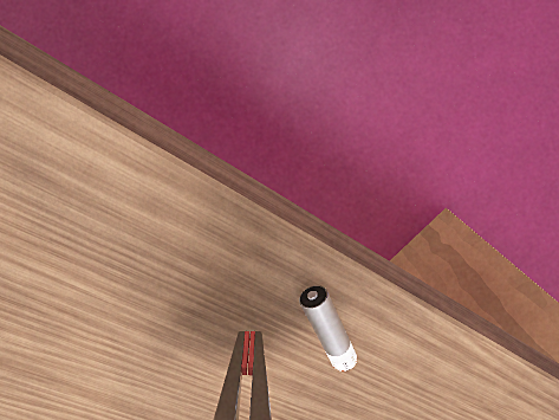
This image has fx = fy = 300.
Only counting the approach direction, the point at column 195, row 381 is forward of the fingertip plane by 1.0 centimeters.
Reaching the battery means the fingers travel 3.7 centimeters to the right, 1.3 centimeters up and 0.7 centimeters back.
The end effector reaches the point at column 424, row 301 with its fingertips after moving 9.0 centimeters to the right, 1.4 centimeters up and 1.0 centimeters forward.
To be in line with the point at column 195, row 381, the fingertips should slide 3.6 centimeters to the left.
